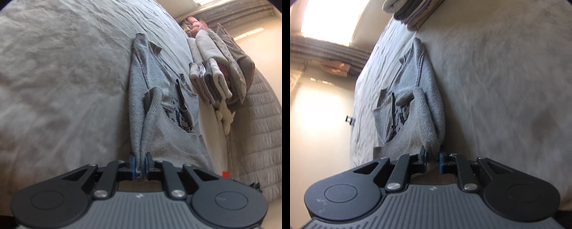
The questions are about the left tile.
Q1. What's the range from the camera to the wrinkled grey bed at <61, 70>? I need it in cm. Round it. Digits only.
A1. 15

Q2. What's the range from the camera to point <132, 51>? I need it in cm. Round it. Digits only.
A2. 28

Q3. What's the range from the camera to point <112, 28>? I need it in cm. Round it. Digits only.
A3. 25

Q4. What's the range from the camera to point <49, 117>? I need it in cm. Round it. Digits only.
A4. 12

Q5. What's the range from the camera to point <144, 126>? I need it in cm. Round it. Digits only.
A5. 17

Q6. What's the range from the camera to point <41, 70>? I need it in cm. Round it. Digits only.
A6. 12

